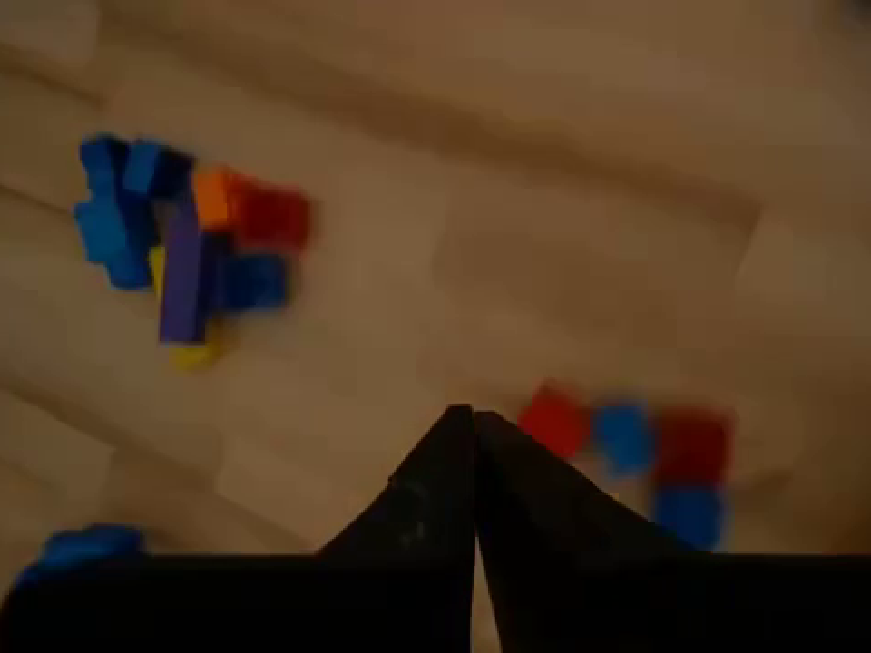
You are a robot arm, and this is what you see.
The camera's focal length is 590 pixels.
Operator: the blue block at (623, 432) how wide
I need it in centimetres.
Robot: 2.5 cm.
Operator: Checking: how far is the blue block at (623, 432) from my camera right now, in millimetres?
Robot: 286 mm.
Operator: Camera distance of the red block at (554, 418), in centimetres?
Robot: 29.7 cm.
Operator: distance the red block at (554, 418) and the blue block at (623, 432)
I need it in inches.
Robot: 1.3 in.
